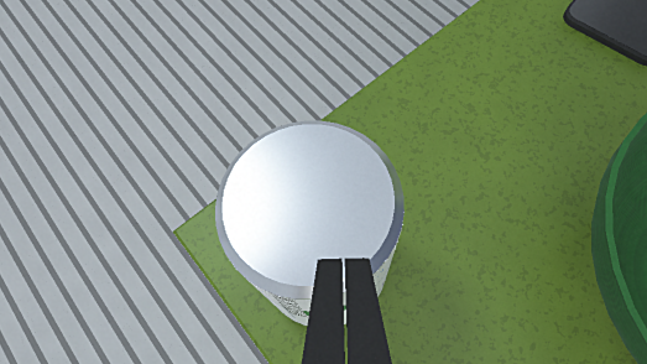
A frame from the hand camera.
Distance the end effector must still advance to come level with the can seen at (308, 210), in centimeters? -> About 4.8 centimeters.
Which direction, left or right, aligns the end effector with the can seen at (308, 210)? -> left
